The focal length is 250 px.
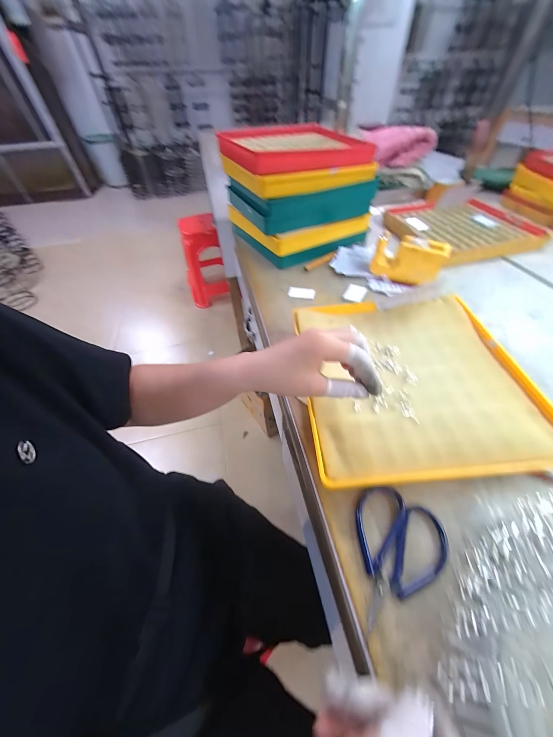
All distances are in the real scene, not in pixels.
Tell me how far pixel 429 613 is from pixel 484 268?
605 millimetres

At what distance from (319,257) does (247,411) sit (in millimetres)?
751

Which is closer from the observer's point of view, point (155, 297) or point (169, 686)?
point (169, 686)

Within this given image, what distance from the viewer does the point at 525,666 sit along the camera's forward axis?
18.1 centimetres

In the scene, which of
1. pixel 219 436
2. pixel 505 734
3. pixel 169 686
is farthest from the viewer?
pixel 219 436

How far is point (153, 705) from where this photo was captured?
232 mm

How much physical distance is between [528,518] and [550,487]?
36mm

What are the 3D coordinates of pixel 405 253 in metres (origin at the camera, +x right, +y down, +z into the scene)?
(0.251, -0.224, 0.481)

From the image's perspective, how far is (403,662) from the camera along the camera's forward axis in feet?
0.622

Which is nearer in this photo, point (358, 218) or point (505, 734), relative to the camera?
point (505, 734)

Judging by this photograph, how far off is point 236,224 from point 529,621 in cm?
80.3

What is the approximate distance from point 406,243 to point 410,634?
21.70 inches

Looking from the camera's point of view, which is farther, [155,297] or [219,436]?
[155,297]

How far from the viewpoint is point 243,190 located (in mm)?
551

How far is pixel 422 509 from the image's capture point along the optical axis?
0.252m

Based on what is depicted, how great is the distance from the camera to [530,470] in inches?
9.54

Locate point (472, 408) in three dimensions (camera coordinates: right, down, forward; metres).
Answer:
(0.233, 0.047, 0.293)

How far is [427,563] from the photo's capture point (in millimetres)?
226

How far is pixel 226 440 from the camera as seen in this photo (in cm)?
109.2

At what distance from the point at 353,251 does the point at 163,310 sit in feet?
5.360

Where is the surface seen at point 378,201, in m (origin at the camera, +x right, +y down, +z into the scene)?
(0.351, -0.576, 0.851)

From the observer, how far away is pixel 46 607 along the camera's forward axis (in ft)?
0.633

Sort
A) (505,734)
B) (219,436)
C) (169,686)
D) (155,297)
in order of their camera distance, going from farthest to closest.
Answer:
1. (155,297)
2. (219,436)
3. (169,686)
4. (505,734)
